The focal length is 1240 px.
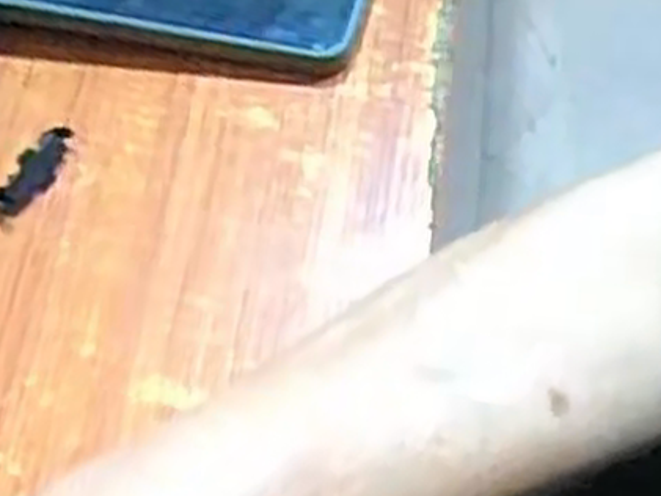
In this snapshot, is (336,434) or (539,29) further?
(539,29)

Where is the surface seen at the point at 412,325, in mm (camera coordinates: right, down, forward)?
(22, 21, 334)

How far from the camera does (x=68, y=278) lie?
1.304 ft

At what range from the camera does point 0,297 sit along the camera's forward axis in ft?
1.30

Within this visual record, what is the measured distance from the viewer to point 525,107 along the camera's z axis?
1154 mm

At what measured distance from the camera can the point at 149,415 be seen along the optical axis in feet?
1.21

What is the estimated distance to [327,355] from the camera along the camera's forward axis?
13.05 inches

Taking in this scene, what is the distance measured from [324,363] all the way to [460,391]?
3.7 cm

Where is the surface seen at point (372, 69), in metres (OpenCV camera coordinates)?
(0.015, -0.062, 0.430)

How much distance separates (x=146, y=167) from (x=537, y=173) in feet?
2.50

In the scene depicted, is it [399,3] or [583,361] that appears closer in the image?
[583,361]

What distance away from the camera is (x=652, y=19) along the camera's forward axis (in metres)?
1.24

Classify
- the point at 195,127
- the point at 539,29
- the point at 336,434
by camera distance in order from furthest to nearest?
the point at 539,29, the point at 195,127, the point at 336,434

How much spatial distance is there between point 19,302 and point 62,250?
2.1 centimetres

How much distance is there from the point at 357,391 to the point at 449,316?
0.111ft

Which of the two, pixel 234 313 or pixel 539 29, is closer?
pixel 234 313

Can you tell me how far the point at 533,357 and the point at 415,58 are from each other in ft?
0.49

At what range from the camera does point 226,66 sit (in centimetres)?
43.9

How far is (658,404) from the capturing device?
12.98 inches

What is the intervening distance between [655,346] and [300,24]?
0.576ft

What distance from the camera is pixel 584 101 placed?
1163mm

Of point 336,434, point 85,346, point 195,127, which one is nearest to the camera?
point 336,434

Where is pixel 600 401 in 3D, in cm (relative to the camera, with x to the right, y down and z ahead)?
(7.2, 4.1, 32.6)
